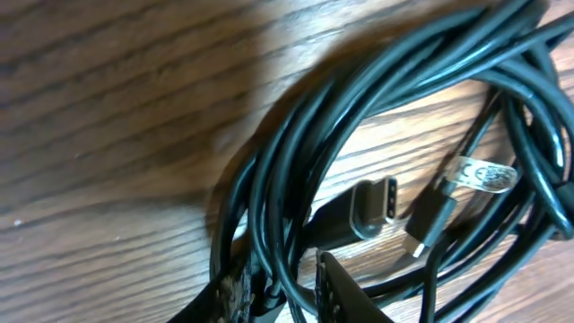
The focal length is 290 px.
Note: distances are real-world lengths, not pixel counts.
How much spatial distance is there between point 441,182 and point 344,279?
0.067 metres

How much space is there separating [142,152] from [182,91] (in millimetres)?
22

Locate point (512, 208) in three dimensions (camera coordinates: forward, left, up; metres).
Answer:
(0.121, -0.095, -0.020)

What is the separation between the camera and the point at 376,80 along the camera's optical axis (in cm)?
7.8

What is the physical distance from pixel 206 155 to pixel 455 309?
0.404ft

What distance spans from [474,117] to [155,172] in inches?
4.46

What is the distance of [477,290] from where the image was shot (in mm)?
123

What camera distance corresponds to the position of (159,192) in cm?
9.2

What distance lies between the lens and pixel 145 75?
75mm

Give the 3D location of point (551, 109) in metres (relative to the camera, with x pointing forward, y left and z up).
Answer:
(0.094, -0.086, 0.017)

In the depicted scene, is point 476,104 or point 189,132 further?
point 476,104

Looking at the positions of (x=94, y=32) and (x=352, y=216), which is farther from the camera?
(x=352, y=216)

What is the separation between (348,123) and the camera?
0.081 m

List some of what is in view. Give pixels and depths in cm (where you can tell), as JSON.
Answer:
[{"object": "cables", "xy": [296, 161]}, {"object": "silvery label", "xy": [485, 175], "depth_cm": 10.4}]

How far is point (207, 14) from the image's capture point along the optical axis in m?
0.072

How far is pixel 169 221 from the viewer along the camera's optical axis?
9.7 cm

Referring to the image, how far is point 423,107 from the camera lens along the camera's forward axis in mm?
100

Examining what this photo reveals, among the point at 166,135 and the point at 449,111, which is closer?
the point at 166,135
